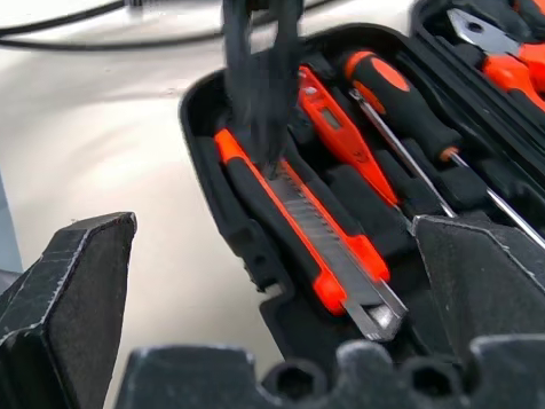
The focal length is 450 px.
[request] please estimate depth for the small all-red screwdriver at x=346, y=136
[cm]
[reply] 23.4 centimeters.
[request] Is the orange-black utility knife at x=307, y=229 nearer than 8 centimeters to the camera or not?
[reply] Nope.
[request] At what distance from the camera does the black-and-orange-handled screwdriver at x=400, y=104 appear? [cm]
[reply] 24.3 centimeters.
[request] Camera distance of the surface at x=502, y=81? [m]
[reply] 0.243 meters.
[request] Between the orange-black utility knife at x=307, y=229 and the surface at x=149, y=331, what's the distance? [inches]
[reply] 3.4 inches.
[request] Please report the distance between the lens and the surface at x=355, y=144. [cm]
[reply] 23.1 centimeters.
